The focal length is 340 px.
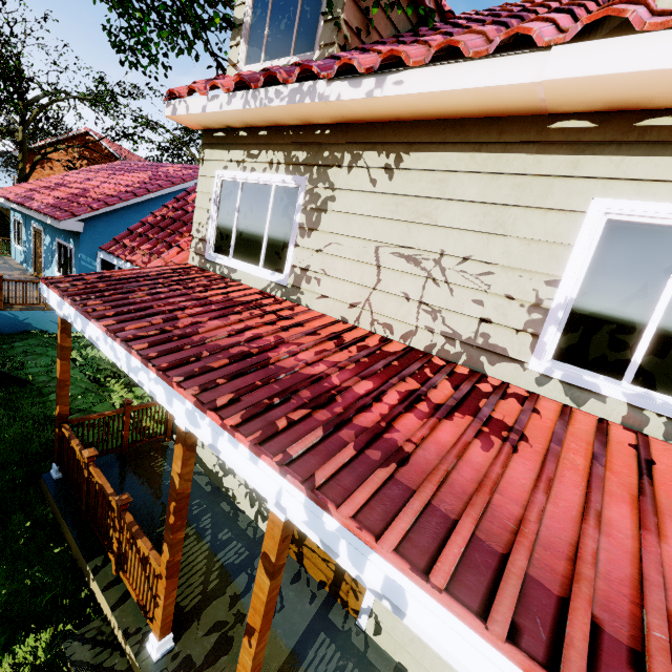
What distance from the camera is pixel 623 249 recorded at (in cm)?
250

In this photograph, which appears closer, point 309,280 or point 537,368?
point 537,368

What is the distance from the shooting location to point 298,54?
4238mm

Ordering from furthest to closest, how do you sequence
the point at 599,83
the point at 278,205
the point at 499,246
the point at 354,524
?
1. the point at 278,205
2. the point at 499,246
3. the point at 599,83
4. the point at 354,524

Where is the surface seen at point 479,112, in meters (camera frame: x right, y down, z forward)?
(1.25, -1.94, 2.92)

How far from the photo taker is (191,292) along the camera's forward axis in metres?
4.46

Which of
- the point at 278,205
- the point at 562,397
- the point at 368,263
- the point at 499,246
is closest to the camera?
the point at 562,397

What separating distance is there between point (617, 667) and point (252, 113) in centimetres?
540

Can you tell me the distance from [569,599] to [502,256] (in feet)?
7.94

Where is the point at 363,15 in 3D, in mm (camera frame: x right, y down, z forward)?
(332, -3830, 4012)

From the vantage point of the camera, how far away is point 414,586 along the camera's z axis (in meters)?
1.39

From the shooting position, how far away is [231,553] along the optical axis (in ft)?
15.3

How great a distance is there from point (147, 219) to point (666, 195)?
10.9m

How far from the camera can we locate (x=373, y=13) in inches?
148

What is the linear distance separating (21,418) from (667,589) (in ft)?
30.7

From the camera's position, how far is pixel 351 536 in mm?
1573

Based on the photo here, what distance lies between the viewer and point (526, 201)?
2.81m

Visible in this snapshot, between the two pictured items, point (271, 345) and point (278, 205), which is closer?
point (271, 345)

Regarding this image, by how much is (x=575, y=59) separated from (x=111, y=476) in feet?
24.4

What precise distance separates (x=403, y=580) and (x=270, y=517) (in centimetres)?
108

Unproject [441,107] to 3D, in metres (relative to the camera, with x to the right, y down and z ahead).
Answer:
(0.94, -2.03, 2.98)

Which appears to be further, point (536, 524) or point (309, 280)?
point (309, 280)

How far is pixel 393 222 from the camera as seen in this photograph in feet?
11.7
